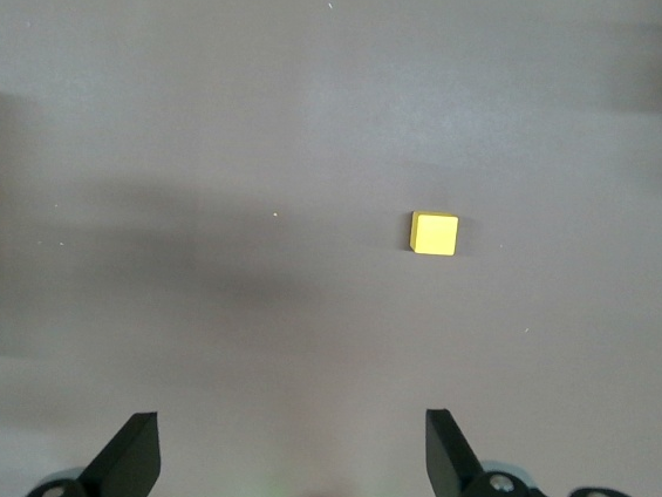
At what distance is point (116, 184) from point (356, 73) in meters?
0.361

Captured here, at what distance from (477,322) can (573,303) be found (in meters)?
0.135

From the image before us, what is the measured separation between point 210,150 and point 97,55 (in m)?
0.191

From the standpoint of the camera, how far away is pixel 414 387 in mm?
669

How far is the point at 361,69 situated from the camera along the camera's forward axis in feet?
1.920

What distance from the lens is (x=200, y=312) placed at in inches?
25.89

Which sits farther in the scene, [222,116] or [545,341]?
[545,341]

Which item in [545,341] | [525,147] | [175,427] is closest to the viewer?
[525,147]

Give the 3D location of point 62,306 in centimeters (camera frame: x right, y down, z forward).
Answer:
(-40.1, 8.7, 66.4)

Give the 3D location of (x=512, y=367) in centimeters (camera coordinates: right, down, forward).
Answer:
(26.3, 17.2, 65.7)

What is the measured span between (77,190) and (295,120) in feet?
1.061

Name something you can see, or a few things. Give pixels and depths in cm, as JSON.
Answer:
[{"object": "block", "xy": [434, 231], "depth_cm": 57.6}]

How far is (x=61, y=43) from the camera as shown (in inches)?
23.26

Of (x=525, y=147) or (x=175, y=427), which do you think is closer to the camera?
(x=525, y=147)

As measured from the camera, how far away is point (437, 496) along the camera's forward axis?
135 mm

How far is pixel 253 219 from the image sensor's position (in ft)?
2.061

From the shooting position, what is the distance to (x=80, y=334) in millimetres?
672

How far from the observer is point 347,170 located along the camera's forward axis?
0.611 metres
